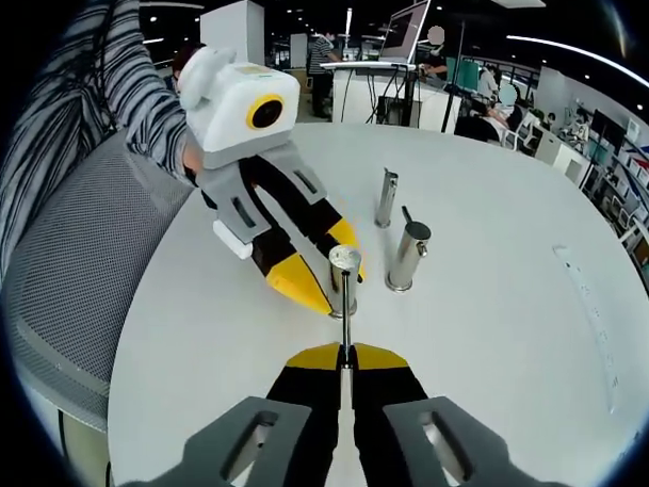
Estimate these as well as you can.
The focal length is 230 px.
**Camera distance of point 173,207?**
Around 29.3 centimetres.

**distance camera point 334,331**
Around 16.6 centimetres.

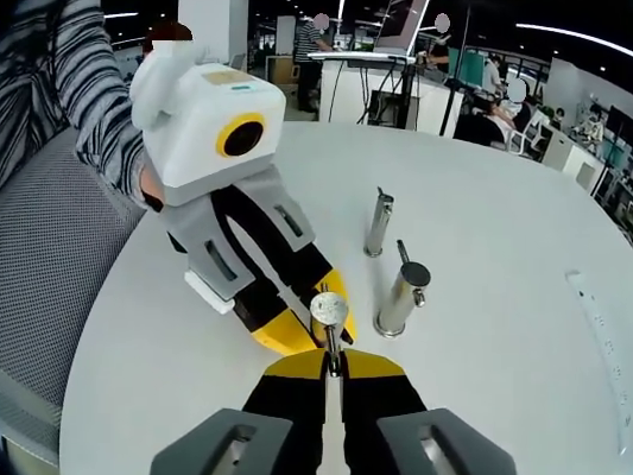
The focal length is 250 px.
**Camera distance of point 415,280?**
Around 13.8 centimetres.

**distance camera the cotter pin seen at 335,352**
Around 11.5 centimetres.

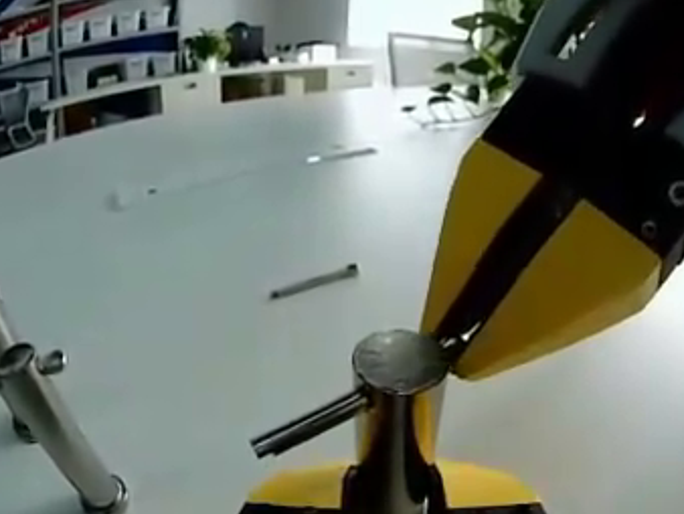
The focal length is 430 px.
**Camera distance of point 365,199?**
Around 35.1 centimetres.

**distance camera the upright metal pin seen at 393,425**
Around 8.4 centimetres.

